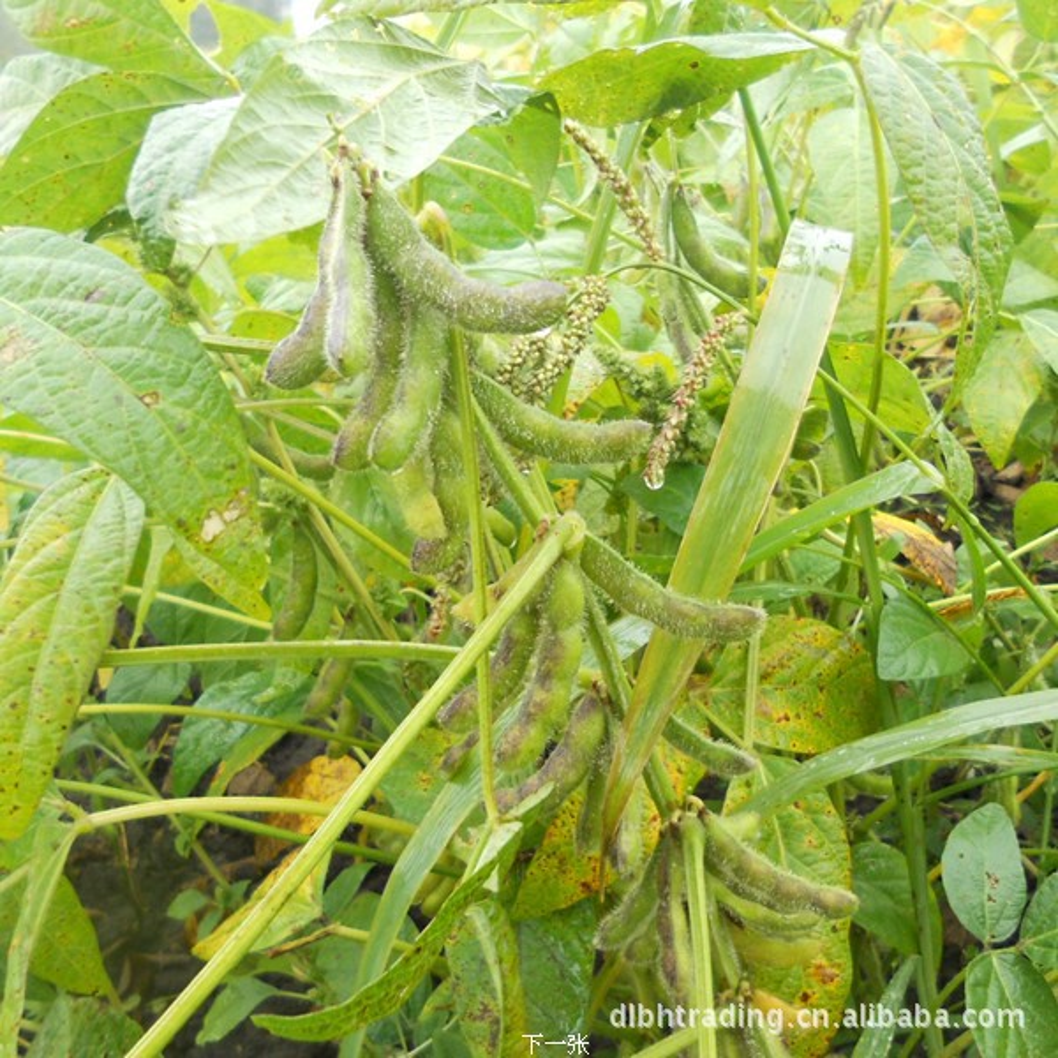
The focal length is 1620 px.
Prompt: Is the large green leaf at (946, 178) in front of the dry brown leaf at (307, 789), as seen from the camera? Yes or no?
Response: Yes.

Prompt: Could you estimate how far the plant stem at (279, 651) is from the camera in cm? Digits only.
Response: 40.9

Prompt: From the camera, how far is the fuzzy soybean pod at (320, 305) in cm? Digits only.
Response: 32.4

